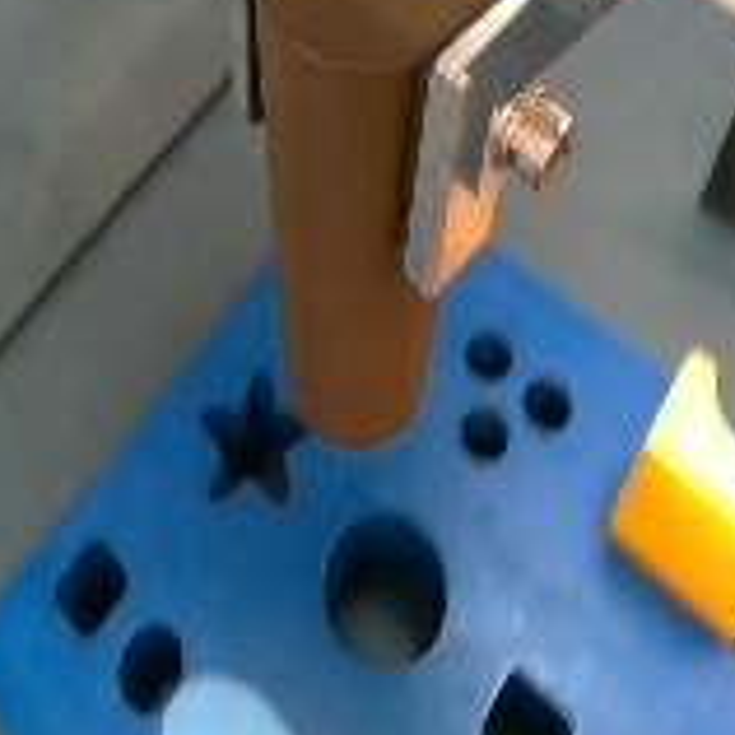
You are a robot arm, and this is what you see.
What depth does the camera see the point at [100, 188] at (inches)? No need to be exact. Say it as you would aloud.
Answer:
Fifteen inches.
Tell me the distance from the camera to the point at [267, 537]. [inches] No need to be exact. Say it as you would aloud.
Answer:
Ten inches.
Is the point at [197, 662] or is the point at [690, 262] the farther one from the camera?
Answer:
The point at [690, 262].
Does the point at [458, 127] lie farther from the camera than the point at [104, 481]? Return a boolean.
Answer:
False
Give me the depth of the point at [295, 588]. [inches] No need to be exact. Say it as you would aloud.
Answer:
Ten inches.
